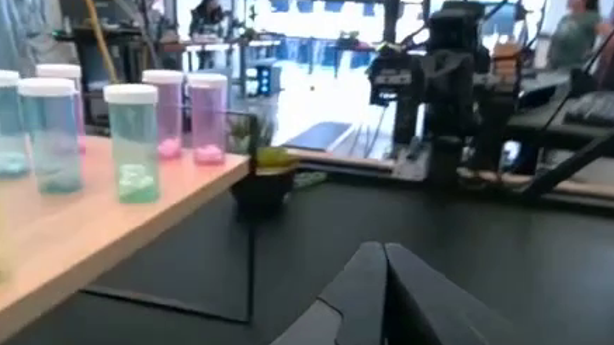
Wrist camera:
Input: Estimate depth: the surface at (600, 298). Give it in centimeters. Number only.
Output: 44.1
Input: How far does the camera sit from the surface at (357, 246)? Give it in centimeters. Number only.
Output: 53.8
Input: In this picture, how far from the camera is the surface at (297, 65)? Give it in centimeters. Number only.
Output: 533.6
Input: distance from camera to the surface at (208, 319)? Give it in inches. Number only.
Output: 15.5
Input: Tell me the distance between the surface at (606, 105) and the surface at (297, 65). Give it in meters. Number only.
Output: 4.399
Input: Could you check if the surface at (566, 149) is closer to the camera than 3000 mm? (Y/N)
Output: Y.
